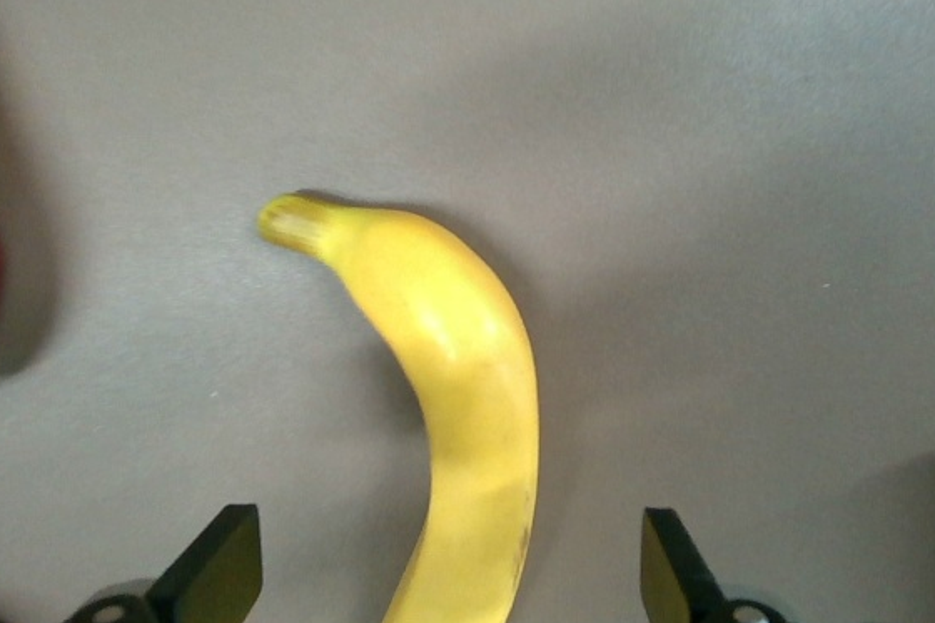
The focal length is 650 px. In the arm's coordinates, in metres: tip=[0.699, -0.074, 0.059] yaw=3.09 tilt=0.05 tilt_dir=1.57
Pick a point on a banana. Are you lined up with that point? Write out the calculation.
Banana: at (453, 425)
Going straight down, the gripper lands at: (456, 497)
Offset right in the picture ≈ 0.000 m
Offset up in the picture ≈ 0.022 m
Picture right, in the arm's axes = (cos(yaw), sin(yaw)) = (cos(3.09), sin(3.09)) = (-0.999, 0.052)
Picture up, in the arm's axes = (-sin(yaw), cos(yaw)) = (-0.052, -0.999)
Move = offset right × picture right + offset up × picture up = 0.000 × (-0.999, 0.052) + 0.022 × (-0.052, -0.999) = (-0.001, -0.022) m
Target = tip + move = (0.699, -0.074) + (-0.001, -0.022) = (0.698, -0.096) m
Distance to move = √((-0.001)² + (-0.022)²) = 0.022 m
Lined up (within 0.02 m)? 0.022 ≥ 0.02, so no
